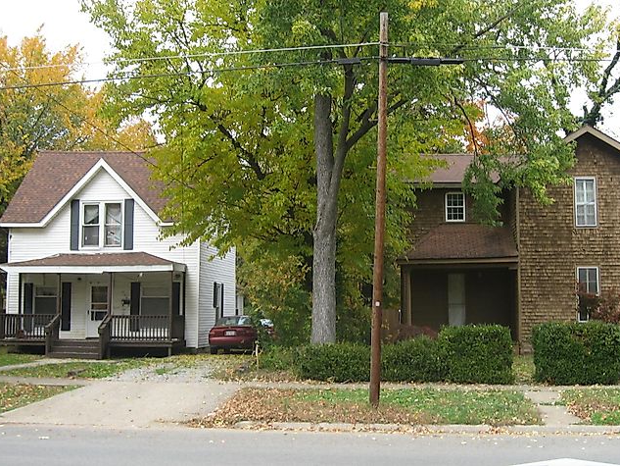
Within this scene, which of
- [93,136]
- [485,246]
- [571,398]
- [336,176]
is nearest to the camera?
[571,398]

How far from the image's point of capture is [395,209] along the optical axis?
22.6 meters

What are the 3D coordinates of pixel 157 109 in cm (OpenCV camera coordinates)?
(-420, -339, 2111)

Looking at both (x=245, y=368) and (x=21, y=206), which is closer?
(x=245, y=368)

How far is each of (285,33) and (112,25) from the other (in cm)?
574

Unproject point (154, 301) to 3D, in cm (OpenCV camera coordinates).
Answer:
(-590, 260, 2910)

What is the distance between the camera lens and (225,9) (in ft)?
66.7

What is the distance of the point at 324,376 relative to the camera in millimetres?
18200

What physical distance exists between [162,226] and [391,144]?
10.8 meters

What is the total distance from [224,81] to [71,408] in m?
9.34

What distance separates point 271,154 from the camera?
72.2 ft

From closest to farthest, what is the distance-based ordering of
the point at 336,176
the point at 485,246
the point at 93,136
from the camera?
1. the point at 336,176
2. the point at 485,246
3. the point at 93,136

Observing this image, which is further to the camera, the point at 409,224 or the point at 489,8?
the point at 409,224

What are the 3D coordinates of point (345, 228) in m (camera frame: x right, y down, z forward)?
(1.06, -0.15, 22.98)

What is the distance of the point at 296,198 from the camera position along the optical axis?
21.5m

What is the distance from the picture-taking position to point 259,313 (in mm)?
23728

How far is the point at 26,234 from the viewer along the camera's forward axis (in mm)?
29698

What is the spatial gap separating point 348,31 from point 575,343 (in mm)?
8958

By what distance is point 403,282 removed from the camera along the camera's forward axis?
2690 cm

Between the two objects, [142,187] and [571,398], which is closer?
[571,398]

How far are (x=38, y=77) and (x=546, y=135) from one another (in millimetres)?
27764

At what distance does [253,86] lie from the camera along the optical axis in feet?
58.6

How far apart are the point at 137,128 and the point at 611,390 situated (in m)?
33.3
